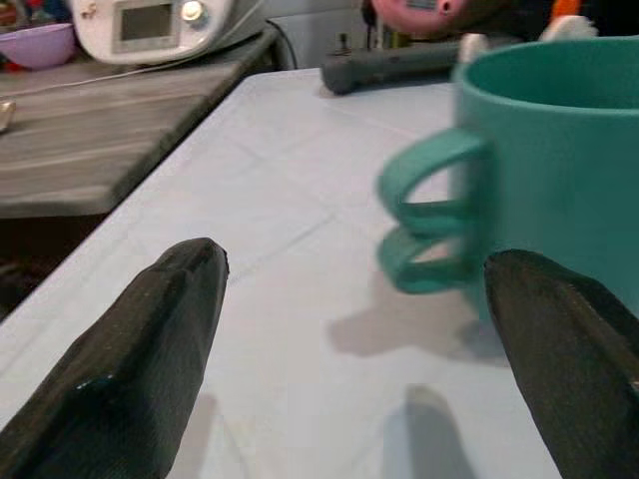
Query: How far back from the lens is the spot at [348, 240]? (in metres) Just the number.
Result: 0.222
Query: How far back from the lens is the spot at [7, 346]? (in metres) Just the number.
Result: 0.185
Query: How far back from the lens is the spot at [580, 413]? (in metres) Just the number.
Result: 0.066
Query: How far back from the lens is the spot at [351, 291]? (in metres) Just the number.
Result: 0.191
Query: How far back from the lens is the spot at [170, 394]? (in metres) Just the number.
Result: 0.069
